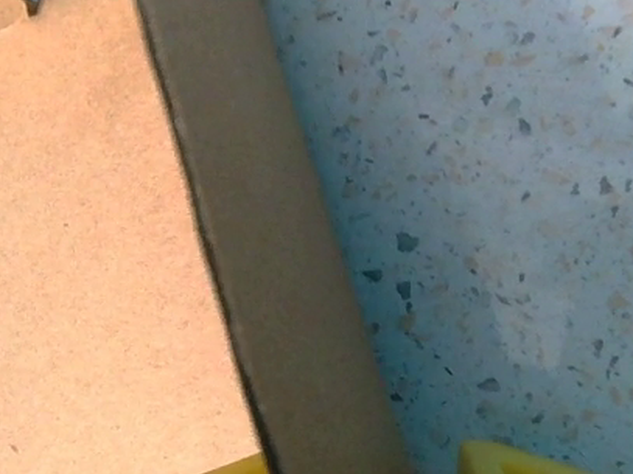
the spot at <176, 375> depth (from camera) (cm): 13
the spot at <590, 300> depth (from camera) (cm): 10
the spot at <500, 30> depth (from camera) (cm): 11
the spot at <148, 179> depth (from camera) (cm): 13
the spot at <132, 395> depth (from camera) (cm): 14
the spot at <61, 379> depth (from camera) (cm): 15
